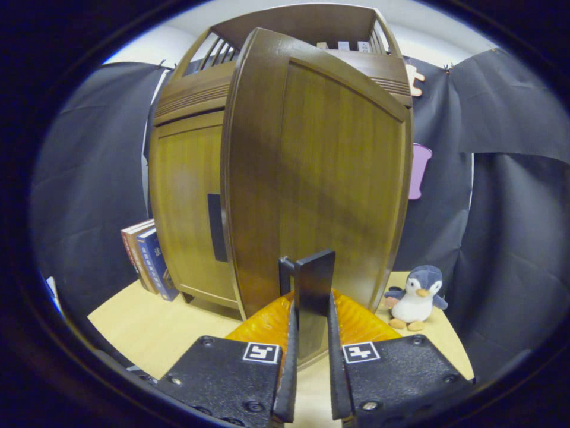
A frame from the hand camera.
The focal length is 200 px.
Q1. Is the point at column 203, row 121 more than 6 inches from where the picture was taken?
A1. Yes

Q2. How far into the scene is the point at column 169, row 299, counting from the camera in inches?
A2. The depth is 20.7 inches.

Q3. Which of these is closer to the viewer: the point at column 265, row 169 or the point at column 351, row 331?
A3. the point at column 351, row 331

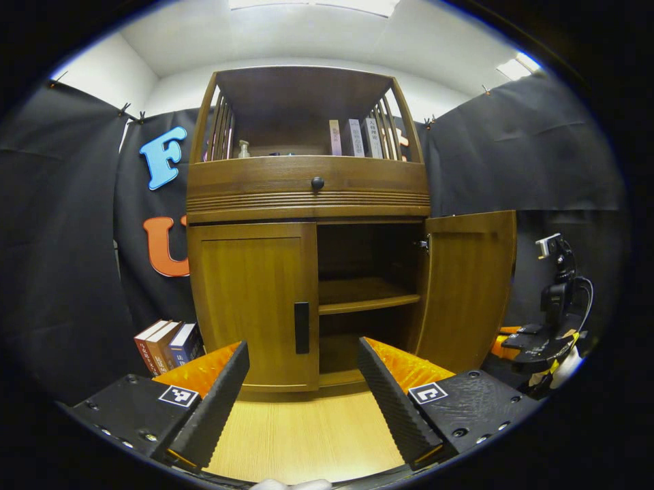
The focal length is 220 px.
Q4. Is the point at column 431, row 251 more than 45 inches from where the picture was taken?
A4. No

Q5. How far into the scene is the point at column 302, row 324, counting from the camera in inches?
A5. The depth is 17.4 inches.

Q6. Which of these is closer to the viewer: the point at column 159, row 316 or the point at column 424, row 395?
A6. the point at column 424, row 395

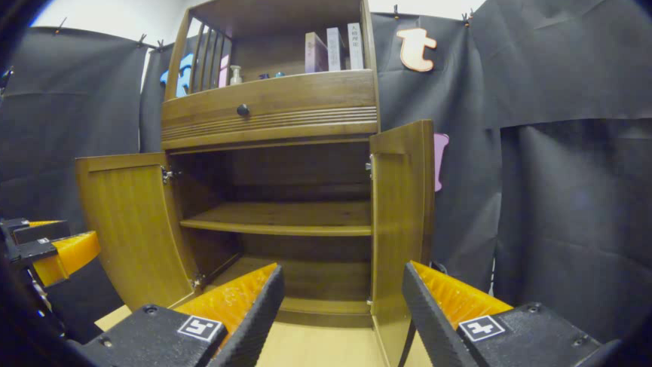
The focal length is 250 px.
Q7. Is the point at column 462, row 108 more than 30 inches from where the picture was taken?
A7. Yes

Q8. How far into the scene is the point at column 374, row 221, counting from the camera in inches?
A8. The depth is 18.6 inches.

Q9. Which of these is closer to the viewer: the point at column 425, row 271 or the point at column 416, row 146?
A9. the point at column 425, row 271

